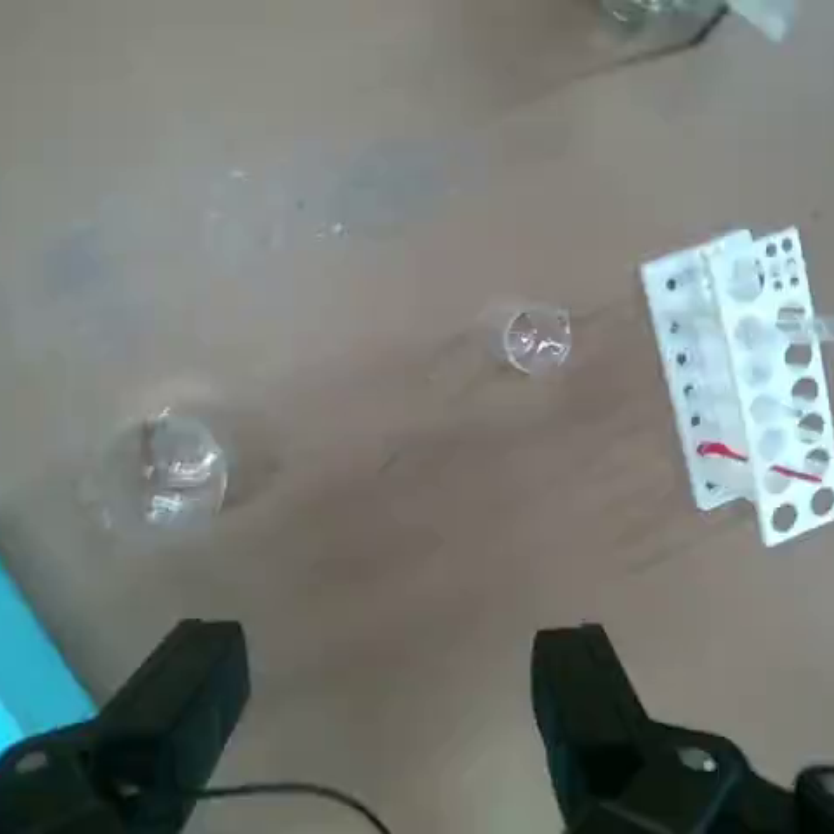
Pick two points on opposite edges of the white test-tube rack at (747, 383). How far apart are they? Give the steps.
Physical size ≈ 11.8 cm
Edges: (674, 407), (823, 372)
Size in the image = √((823 - 674)² + (407 - 372)²) = 153 px
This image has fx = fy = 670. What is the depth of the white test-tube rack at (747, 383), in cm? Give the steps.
Distance = focal length · physical size / size in the image = 670 · 11.8 / 153 = 51.7 cm
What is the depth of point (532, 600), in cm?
57.4
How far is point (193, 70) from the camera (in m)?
0.45
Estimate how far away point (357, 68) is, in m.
0.47
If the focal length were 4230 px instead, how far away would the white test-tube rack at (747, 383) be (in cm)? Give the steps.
Distance = focal length · physical size / size in the image = 4230 · 11.8 / 153 = 326.2 cm
